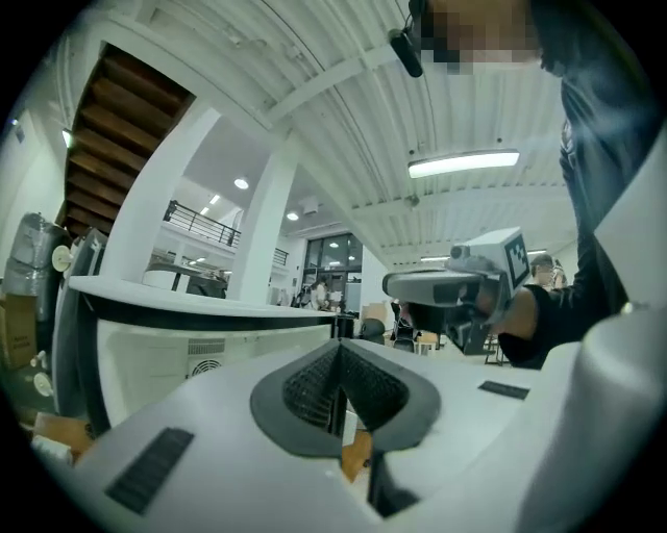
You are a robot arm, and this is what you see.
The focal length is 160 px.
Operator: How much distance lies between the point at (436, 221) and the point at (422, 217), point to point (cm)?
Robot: 33.9
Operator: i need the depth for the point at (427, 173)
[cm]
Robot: 134.7
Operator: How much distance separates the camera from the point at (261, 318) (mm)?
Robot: 198
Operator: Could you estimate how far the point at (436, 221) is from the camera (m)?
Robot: 2.694
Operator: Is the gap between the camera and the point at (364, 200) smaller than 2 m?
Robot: no
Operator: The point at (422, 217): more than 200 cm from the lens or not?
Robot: yes
